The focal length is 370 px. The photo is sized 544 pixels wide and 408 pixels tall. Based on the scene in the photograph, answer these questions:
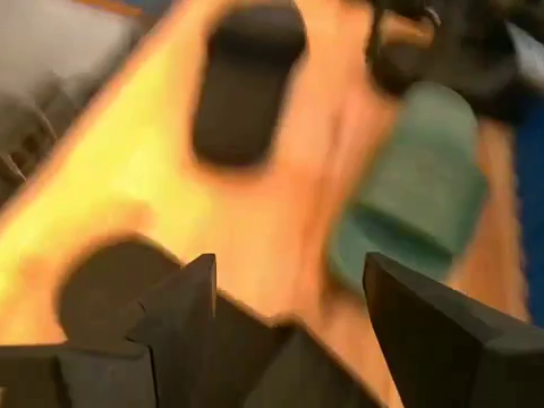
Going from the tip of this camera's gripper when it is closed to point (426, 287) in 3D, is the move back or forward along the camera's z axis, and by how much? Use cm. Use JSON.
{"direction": "back", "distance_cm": 2.7}

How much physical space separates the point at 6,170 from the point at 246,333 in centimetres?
21.3

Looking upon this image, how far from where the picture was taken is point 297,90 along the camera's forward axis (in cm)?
41.5

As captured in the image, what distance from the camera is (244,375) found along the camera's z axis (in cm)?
23.9

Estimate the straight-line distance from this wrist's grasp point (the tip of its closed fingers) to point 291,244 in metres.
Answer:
0.199

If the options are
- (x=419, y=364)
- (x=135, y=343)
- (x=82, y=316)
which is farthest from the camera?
(x=82, y=316)

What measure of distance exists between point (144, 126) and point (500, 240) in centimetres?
35.8

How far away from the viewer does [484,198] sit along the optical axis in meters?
0.312

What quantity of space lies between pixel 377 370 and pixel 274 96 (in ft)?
0.882

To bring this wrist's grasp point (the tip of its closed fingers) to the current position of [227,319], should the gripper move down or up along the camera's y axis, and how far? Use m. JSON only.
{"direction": "down", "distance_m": 0.062}

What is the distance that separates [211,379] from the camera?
0.234 m

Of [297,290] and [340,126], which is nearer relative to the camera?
[297,290]

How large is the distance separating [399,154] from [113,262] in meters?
0.254

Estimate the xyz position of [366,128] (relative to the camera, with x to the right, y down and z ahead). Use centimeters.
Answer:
(10.3, -8.2, 40.5)

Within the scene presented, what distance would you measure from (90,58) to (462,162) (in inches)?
15.04

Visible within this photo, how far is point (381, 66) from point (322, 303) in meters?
0.303

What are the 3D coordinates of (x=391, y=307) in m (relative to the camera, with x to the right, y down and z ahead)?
(0.029, 0.025, 0.089)

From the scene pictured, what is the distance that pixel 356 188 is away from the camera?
13.95 inches

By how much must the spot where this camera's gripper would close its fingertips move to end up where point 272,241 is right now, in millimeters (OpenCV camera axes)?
(-5, 12, 195)

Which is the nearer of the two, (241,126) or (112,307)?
(112,307)

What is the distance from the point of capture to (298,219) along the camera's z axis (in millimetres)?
322

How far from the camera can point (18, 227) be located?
0.261m

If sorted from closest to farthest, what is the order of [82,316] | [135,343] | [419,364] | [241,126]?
[135,343] → [419,364] → [82,316] → [241,126]

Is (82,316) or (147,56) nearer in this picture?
(82,316)

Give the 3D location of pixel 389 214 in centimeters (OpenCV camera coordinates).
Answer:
(9.3, 0.9, 29.8)

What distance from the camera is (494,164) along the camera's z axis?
0.420m

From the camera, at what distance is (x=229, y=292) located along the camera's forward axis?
27.2 cm
